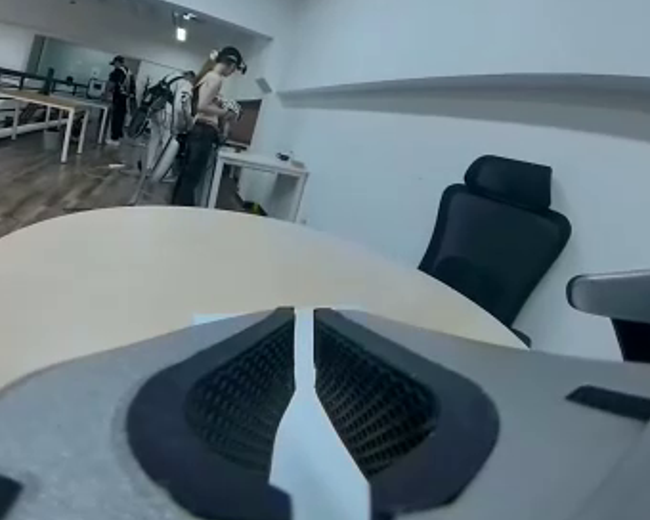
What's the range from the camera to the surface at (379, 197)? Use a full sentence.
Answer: The distance between the lens and the surface at (379, 197) is 172.9 centimetres.
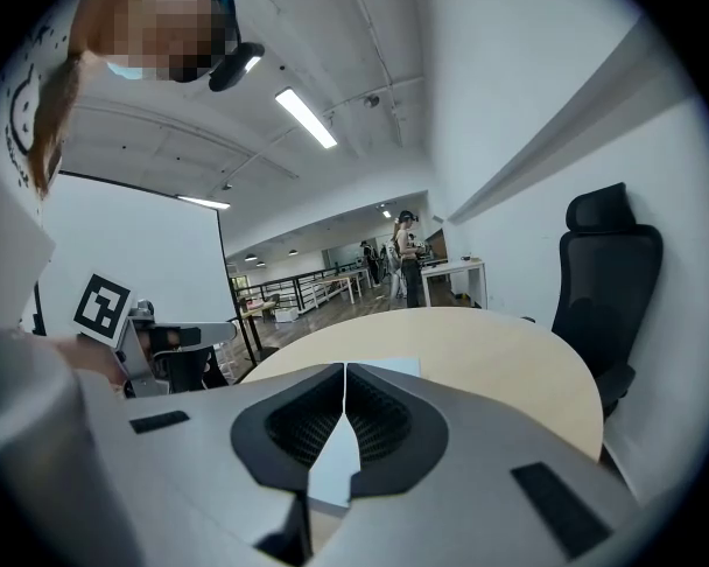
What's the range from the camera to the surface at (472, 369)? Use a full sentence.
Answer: The distance between the lens and the surface at (472, 369) is 37.1 centimetres.
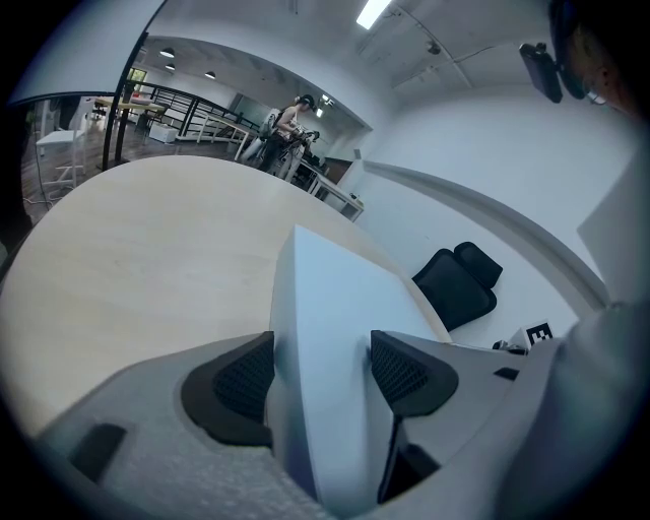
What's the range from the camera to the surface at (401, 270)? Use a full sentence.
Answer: The distance between the lens and the surface at (401, 270) is 69.1 centimetres.
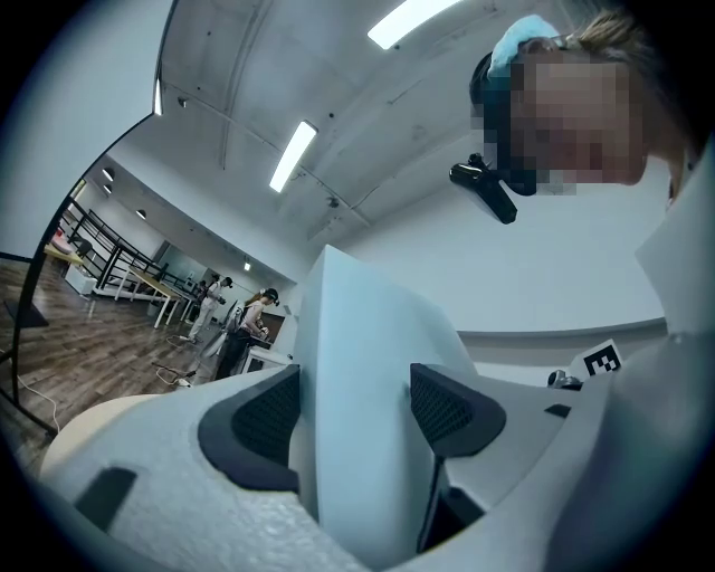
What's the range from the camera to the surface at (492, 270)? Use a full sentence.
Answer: The distance between the lens and the surface at (492, 270) is 93.4 centimetres.
